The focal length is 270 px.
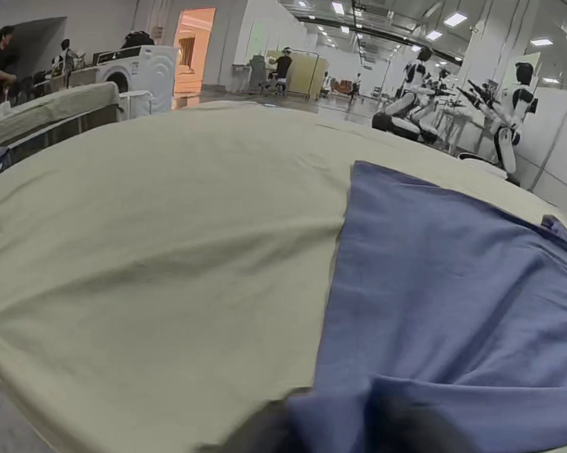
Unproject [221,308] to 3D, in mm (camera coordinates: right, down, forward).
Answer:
(-39, 47, 156)

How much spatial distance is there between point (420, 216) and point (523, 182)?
4.07 meters

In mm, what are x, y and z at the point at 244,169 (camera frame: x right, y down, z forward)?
(-54, -76, 359)

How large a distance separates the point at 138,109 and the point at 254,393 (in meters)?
2.40

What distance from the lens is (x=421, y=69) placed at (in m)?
3.08

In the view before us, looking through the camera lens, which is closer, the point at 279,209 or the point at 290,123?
the point at 279,209

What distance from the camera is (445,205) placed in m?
0.34

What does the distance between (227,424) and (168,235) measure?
156 millimetres

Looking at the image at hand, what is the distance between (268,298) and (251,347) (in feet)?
0.12

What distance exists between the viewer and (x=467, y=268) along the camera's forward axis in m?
0.21

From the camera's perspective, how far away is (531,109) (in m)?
1.70

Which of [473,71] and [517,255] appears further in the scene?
[473,71]

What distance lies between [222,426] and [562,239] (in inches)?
24.28

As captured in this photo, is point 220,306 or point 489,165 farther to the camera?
point 489,165

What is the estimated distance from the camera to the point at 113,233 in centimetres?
21.2

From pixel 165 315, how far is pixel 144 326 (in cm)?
1.5

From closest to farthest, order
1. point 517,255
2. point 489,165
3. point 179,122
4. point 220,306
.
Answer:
point 220,306
point 517,255
point 179,122
point 489,165

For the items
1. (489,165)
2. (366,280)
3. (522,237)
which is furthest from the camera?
(489,165)

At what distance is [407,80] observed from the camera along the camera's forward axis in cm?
327.5

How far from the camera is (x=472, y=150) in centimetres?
423.3

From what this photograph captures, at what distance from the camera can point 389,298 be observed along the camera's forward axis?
0.17 metres

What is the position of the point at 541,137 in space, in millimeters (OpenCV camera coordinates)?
(3390, -1497, 2440)

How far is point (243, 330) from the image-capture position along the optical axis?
0.470ft
